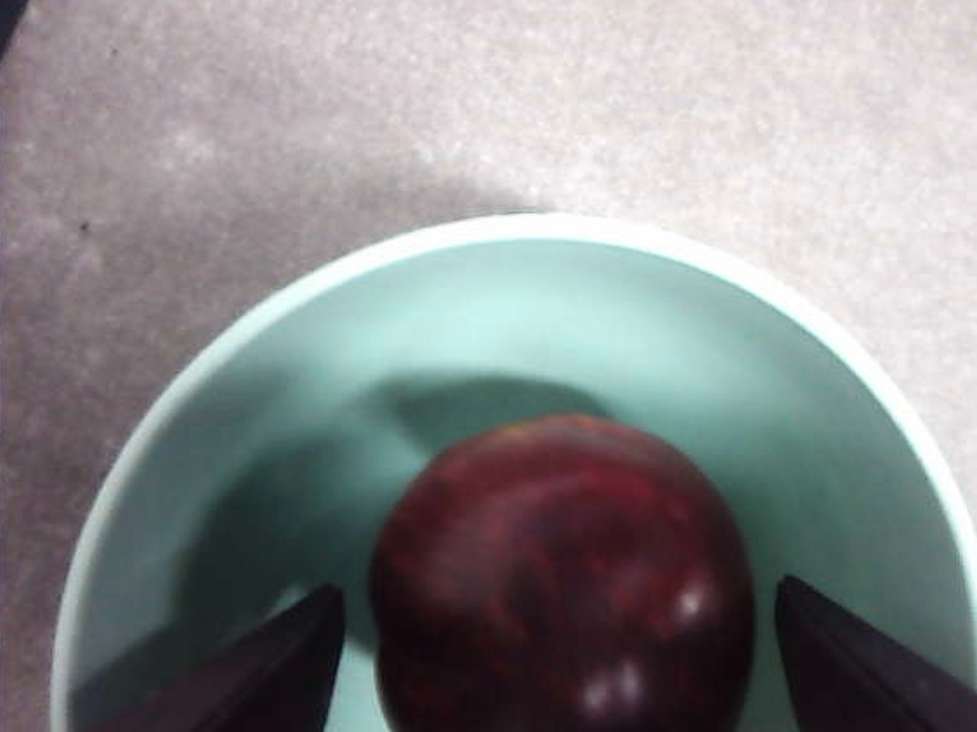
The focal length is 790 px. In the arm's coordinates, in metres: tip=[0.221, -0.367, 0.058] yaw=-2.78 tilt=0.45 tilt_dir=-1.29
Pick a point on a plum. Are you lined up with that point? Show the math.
Plum: pixel (566, 618)
Spot straight below the gripper: (569, 603)
Error right in the picture ≈ -0.002 m
Error up in the picture ≈ 0.002 m
Picture right, in the arm's axes = (cos(yaw), sin(yaw)) = (cos(-2.78), sin(-2.78)) = (-0.935, -0.354)
Picture up, in the arm's axes = (-sin(yaw), cos(yaw)) = (0.354, -0.935)
Move = error right * picture right + error up * picture up = -0.002 * (-0.935, -0.354) + 0.002 * (0.354, -0.935) = (0.003, -0.001) m
New position = tip + move = (0.221, -0.367) + (0.003, -0.001) = (0.224, -0.368) m
Distance to move = sqrt(0.003^2 + (-0.001)^2) = 0.003 m
Lined up (within 0.02 m)? 0.003 < 0.02, so yes
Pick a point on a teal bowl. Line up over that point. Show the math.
Teal bowl: pixel (222, 396)
Spot straight below the gripper: (569, 603)
Error right in the picture ≈ -0.047 m
Error up in the picture ≈ 0.031 m
Picture right, in the arm's axes = (cos(yaw), sin(yaw)) = (cos(-2.78), sin(-2.78)) = (-0.935, -0.354)
Picture up, in the arm's axes = (-sin(yaw), cos(yaw)) = (0.354, -0.935)
Move = error right * picture right + error up * picture up = -0.047 * (-0.935, -0.354) + 0.031 * (0.354, -0.935) = (0.055, -0.012) m
New position = tip + move = (0.221, -0.367) + (0.055, -0.012) = (0.276, -0.379) m
Distance to move = sqrt(0.055^2 + (-0.012)^2) = 0.056 m
Lined up before the move (within 0.02 m)? 0.056 >= 0.02, so no
